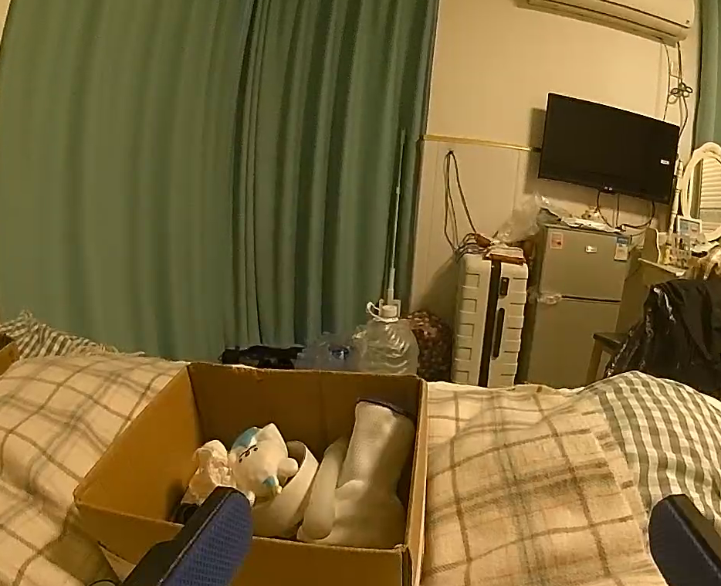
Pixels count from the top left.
> please estimate depth for point (560,260)
A rough figure will do.
Approximately 6 feet
> please estimate depth for point (701,187)
A rough figure will do.
Approximately 7 feet
> please estimate depth for point (422,72)
A rough figure will do.
Approximately 7 feet
> please estimate depth for point (456,248)
A rough figure will do.
Approximately 8 feet
> please estimate depth for point (174,279)
A rough figure will do.
Approximately 6 feet
> please estimate depth for point (404,206)
A rough figure will do.
Approximately 8 feet
> Point (456,248) and point (404,206): distance? A rough figure will do.
Approximately 1 foot
